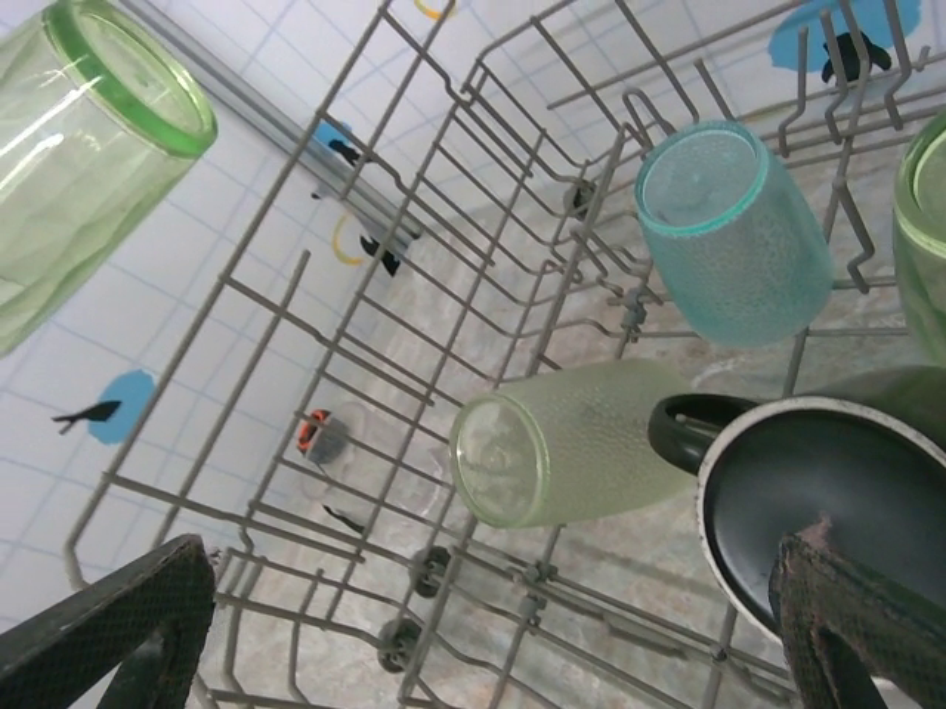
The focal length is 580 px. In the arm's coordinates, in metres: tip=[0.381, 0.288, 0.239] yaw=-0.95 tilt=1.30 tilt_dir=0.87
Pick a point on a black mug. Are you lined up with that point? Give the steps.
Black mug: pixel (843, 510)
Where the gripper would land if lowered straight down: below the image
Offset right in the image ~ 0.036 m
Offset up in the image ~ 0.037 m
Image right, in the arm's axes = (cos(yaw), sin(yaw)) = (cos(-0.95), sin(-0.95)) = (0.582, -0.813)
Image up, in the arm's axes = (-sin(yaw), cos(yaw)) = (0.813, 0.582)
Move = offset right * image right + offset up * image up = 0.036 * (0.582, -0.813) + 0.037 * (0.813, 0.582) = (0.051, -0.008) m
Target = tip + move = (0.381, 0.288) + (0.051, -0.008) = (0.432, 0.280) m
Length of the move = sqrt(0.051**2 + (-0.008)**2) = 0.052 m
Lined up (within 0.02 m)? 0.052 >= 0.02, so no
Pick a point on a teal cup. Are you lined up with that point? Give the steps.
Teal cup: pixel (735, 228)
Where the gripper would land if lowered straight down: below the image
Offset right in the image ~ 0.045 m
Offset up in the image ~ 0.149 m
Image right, in the arm's axes = (cos(yaw), sin(yaw)) = (cos(-0.95), sin(-0.95)) = (0.582, -0.813)
Image up, in the arm's axes = (-sin(yaw), cos(yaw)) = (0.813, 0.582)
Move = offset right * image right + offset up * image up = 0.045 * (0.582, -0.813) + 0.149 * (0.813, 0.582) = (0.147, 0.050) m
Target = tip + move = (0.381, 0.288) + (0.147, 0.050) = (0.528, 0.338) m
Length of the move = sqrt(0.147**2 + 0.050**2) = 0.155 m
Lined up (within 0.02 m)? 0.155 >= 0.02, so no
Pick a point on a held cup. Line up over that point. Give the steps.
Held cup: pixel (74, 148)
Where the gripper would land if lowered straight down: below the image
Offset right in the image ~ -0.097 m
Offset up in the image ~ 0.139 m
Image right, in the arm's axes = (cos(yaw), sin(yaw)) = (cos(-0.95), sin(-0.95)) = (0.582, -0.813)
Image up, in the arm's axes = (-sin(yaw), cos(yaw)) = (0.813, 0.582)
Move = offset right * image right + offset up * image up = -0.097 * (0.582, -0.813) + 0.139 * (0.813, 0.582) = (0.057, 0.160) m
Target = tip + move = (0.381, 0.288) + (0.057, 0.160) = (0.438, 0.448) m
Length of the move = sqrt(0.057**2 + 0.160**2) = 0.170 m
Lined up before moving (within 0.02 m)? 0.170 >= 0.02, so no
